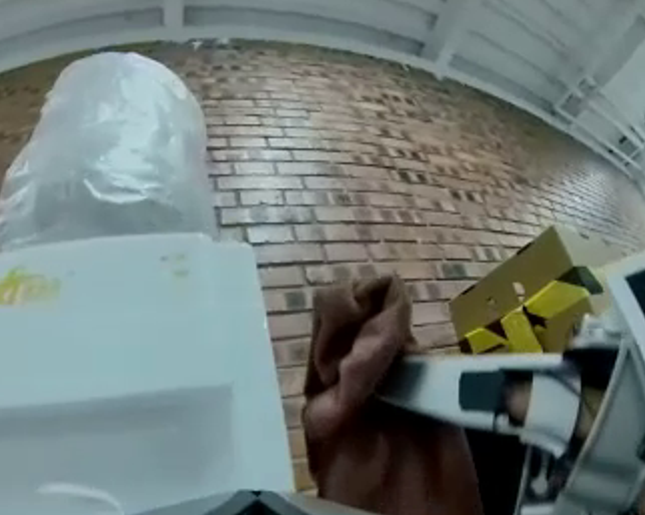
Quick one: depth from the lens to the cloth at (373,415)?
approximately 14.9 cm
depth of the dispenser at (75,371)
approximately 11.4 cm
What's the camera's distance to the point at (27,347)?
approximately 11.0 cm
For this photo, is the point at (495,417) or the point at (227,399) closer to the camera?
the point at (495,417)
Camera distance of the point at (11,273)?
approximately 13.0 cm
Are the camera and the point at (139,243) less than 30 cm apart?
yep
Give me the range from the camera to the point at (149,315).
approximately 14.7 cm
